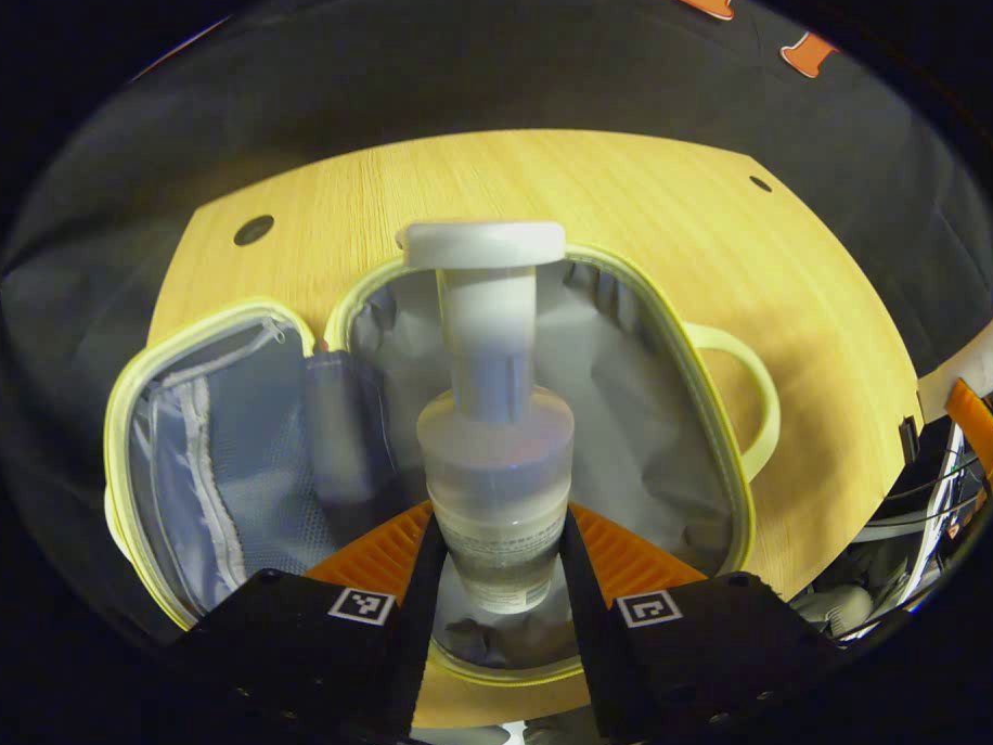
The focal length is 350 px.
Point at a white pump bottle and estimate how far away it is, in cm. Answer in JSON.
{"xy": [498, 424], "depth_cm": 9.3}
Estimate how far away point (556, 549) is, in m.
0.12
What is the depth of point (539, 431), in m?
0.09
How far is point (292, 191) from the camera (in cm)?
34.1
